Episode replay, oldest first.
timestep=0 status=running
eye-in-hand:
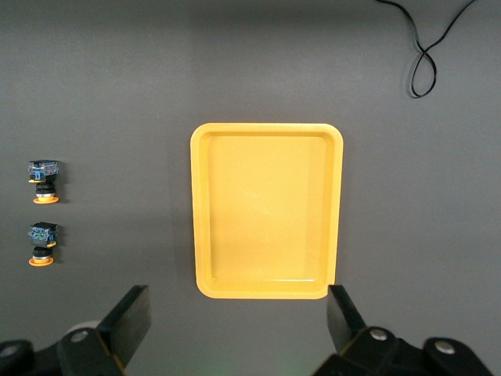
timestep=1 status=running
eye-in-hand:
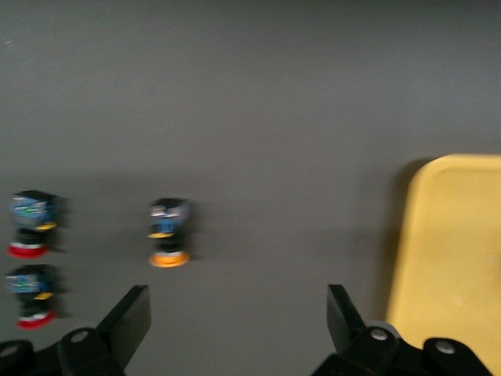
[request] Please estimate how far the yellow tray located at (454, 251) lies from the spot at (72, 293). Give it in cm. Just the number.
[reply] 51.2
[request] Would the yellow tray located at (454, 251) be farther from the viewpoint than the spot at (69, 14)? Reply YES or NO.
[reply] YES.
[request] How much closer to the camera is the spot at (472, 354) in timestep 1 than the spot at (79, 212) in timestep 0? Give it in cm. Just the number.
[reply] 49.8
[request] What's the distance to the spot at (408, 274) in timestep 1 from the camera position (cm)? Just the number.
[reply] 36.3
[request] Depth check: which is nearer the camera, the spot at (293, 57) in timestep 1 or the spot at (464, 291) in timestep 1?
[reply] spot at (293, 57) in timestep 1
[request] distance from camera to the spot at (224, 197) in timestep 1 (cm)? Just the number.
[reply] 37.7
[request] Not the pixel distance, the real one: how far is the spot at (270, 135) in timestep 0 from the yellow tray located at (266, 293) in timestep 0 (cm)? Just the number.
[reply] 30.3
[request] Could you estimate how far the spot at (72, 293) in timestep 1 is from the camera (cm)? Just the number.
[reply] 41.6
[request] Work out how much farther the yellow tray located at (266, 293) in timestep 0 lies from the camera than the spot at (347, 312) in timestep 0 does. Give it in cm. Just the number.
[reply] 46.5
